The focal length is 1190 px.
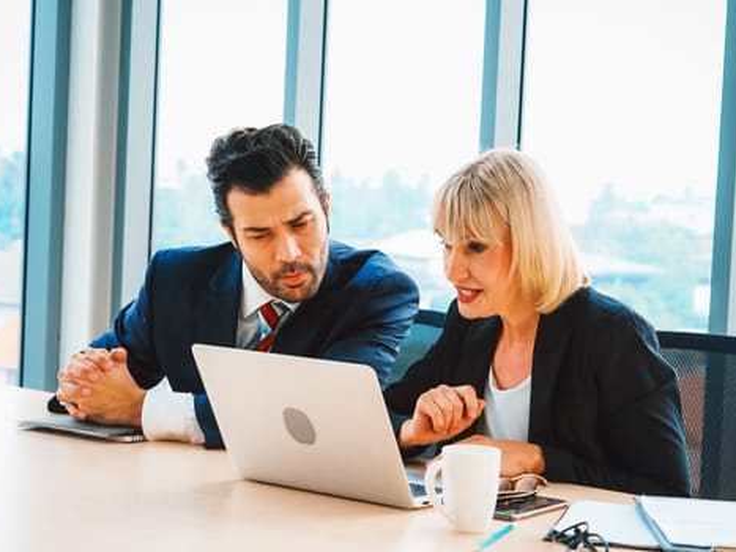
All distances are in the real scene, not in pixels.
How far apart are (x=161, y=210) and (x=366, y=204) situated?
841 millimetres

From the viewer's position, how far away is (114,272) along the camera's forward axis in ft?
13.6

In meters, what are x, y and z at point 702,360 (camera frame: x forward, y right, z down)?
(2.16, 0.61, 0.15)

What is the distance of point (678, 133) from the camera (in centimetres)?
315

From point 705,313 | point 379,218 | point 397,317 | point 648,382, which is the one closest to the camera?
point 648,382

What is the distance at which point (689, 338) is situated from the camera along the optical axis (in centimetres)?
218

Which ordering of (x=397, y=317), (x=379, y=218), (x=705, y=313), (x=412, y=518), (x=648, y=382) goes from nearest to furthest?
(x=412, y=518)
(x=648, y=382)
(x=397, y=317)
(x=705, y=313)
(x=379, y=218)

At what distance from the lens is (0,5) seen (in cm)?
397

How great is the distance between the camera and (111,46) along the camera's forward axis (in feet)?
13.4

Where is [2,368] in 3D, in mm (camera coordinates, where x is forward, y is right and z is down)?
(4138, -1260, 318)

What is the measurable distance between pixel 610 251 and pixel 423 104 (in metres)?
0.76

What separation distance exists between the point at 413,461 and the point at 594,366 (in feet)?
1.17

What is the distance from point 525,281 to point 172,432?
690mm

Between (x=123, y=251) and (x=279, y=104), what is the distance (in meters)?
0.74

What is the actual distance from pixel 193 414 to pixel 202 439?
5cm

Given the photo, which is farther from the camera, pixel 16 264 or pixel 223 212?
pixel 16 264

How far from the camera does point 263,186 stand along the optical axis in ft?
7.80

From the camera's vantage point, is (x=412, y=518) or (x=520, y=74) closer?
(x=412, y=518)

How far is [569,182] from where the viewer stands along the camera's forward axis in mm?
3309

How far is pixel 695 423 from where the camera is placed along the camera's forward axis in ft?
7.06

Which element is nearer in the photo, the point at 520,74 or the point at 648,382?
the point at 648,382

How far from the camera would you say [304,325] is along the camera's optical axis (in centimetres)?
241

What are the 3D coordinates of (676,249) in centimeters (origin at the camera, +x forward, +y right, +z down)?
(317, 83, -7)
